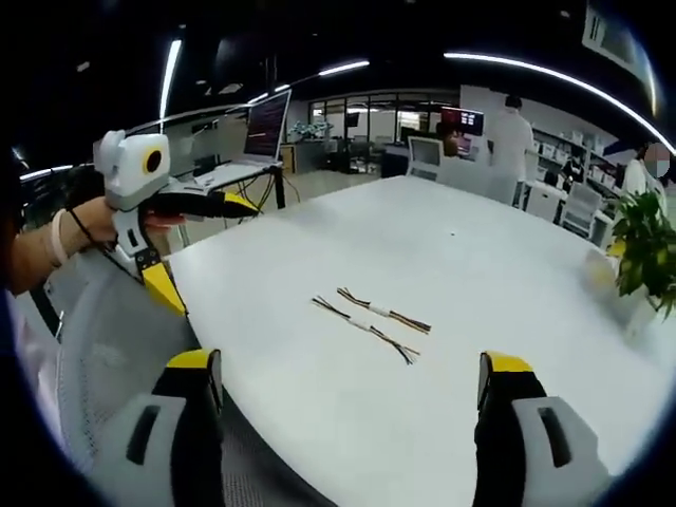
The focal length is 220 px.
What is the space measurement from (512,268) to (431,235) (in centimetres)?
23.4

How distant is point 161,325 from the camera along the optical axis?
9.45 inches

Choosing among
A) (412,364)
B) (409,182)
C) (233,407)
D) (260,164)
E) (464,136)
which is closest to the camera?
(233,407)

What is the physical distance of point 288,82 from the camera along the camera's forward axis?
429.6 cm

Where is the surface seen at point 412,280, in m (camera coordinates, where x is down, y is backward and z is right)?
(0.044, -0.396, 0.123)

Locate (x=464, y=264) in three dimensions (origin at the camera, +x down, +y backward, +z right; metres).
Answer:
(0.018, -0.439, 0.259)

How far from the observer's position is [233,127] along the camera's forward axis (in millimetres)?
4959

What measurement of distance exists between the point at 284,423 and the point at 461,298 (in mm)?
332

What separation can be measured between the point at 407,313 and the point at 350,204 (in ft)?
1.654

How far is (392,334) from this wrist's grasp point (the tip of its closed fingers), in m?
0.183

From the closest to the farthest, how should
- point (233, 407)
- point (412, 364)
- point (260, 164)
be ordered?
point (233, 407)
point (412, 364)
point (260, 164)

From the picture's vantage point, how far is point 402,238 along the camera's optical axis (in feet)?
1.766

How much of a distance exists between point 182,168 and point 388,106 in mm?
5682

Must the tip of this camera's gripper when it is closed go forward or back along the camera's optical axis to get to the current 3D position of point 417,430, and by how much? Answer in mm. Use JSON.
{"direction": "forward", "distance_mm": 45}

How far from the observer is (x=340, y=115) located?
5092 millimetres

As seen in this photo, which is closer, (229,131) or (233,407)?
(233,407)

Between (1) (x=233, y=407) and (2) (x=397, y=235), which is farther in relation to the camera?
(2) (x=397, y=235)

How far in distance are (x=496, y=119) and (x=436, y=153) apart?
0.913 meters

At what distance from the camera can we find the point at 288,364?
0.250 m

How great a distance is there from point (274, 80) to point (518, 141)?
242.5cm

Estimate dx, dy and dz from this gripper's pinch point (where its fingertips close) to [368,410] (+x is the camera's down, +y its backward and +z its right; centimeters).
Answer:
(11.2, -7.2, 1.3)

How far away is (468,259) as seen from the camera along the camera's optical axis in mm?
456

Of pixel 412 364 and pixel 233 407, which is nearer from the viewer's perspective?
pixel 233 407

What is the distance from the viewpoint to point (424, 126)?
4637mm

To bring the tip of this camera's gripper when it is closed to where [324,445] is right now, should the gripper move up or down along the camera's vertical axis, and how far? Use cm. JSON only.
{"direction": "down", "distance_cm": 13.4}

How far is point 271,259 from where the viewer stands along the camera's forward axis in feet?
1.496

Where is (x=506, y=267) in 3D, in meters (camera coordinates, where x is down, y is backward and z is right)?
(0.027, -0.425, 0.377)
